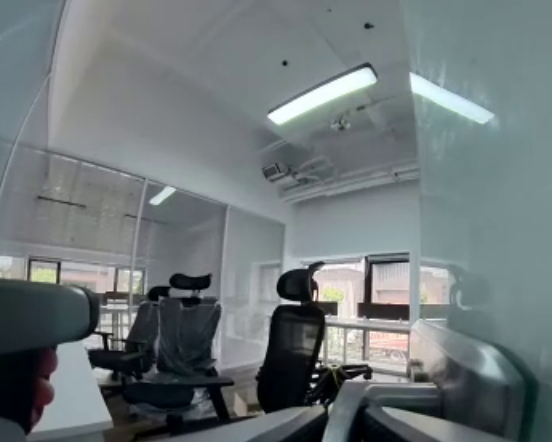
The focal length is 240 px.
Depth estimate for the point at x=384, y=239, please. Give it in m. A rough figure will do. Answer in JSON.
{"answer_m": 3.5}
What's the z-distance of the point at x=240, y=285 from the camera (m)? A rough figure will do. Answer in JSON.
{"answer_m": 3.9}
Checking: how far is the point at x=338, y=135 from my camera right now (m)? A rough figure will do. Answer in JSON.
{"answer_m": 4.1}
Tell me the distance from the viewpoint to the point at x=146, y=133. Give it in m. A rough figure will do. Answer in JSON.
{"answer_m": 3.2}
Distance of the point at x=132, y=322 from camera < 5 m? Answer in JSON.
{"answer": true}
